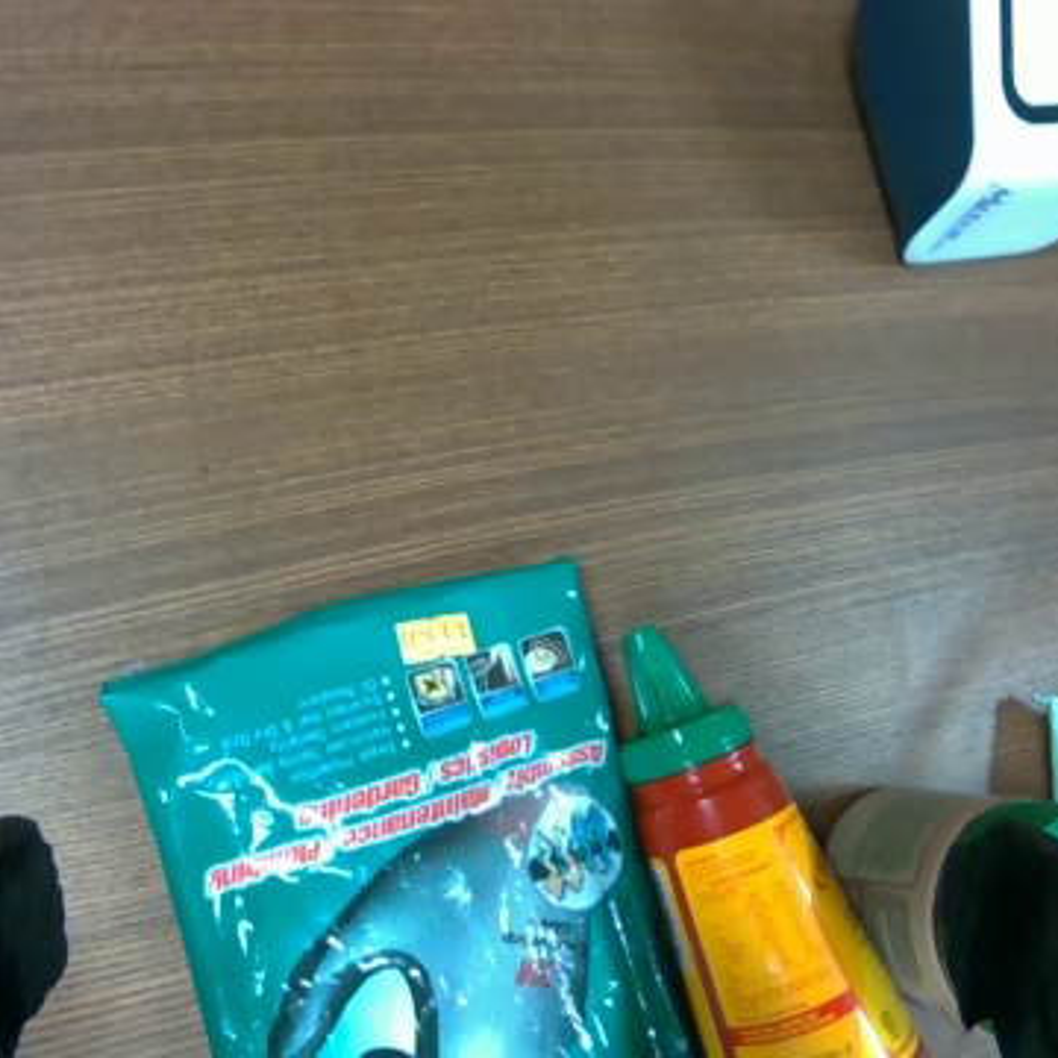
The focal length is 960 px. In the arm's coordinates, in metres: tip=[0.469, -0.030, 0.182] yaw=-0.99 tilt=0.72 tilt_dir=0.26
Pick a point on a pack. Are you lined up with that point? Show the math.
Pack: pixel (374, 753)
Going straight down, the gripper lands at: (340, 787)
Error right in the picture ≈ 0.008 m
Error up in the picture ≈ 0.009 m
Picture right, in the arm's axes = (cos(yaw), sin(yaw)) = (cos(-0.99), sin(-0.99)) = (0.549, -0.836)
Picture up, in the arm's axes = (-sin(yaw), cos(yaw)) = (0.836, 0.549)
Move = error right * picture right + error up * picture up = 0.008 * (0.549, -0.836) + 0.009 * (0.836, 0.549) = (0.012, -0.002) m
Target = tip + move = (0.469, -0.030) + (0.012, -0.002) = (0.481, -0.032) m
Distance to move = sqrt(0.012^2 + (-0.002)^2) = 0.012 m
Lined up (within 0.02 m)? 0.012 < 0.02, so yes
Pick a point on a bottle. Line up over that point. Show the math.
Bottle: pixel (786, 974)
Going straight down, the gripper lands at: (340, 787)
Error right in the picture ≈ 0.118 m
Error up in the picture ≈ -0.048 m
Picture right, in the arm's axes = (cos(yaw), sin(yaw)) = (cos(-0.99), sin(-0.99)) = (0.549, -0.836)
Picture up, in the arm's axes = (-sin(yaw), cos(yaw)) = (0.836, 0.549)
Move = error right * picture right + error up * picture up = 0.118 * (0.549, -0.836) + (-0.048) * (0.836, 0.549) = (0.025, -0.125) m
Target = tip + move = (0.469, -0.030) + (0.025, -0.125) = (0.494, -0.155) m
Distance to move = sqrt(0.025^2 + (-0.125)^2) = 0.127 m
Already lined up (within 0.02 m)? 0.127 >= 0.02, so no
